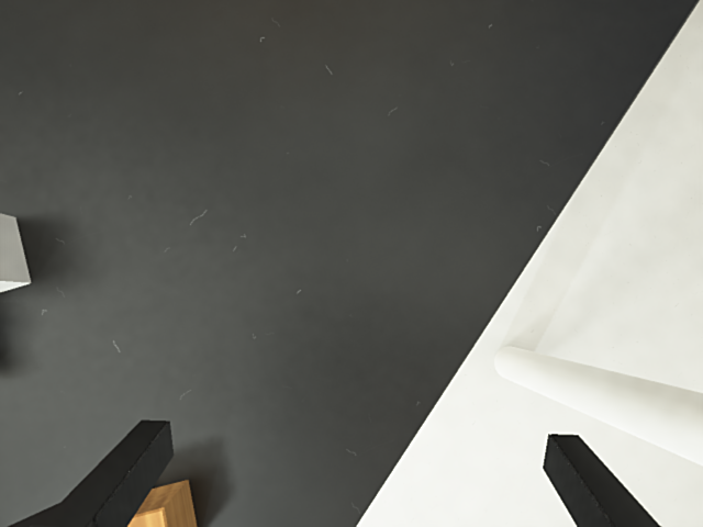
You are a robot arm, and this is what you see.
From where the picture was taken, the spot at pixel (454, 170) is about 9.7 inches away.
Along the camera's viewing axis, the spot at pixel (223, 98) is 9.7 inches out.
The range from the camera to the spot at pixel (588, 31) is 10.2 inches.
Relative to the camera, the spot at pixel (647, 100) sits at a depth of 46.8 inches.
The distance between the lens and the spot at pixel (335, 313) is 9.2 inches.
The estimated depth of the spot at pixel (181, 217) from the camera is 9.4 inches.
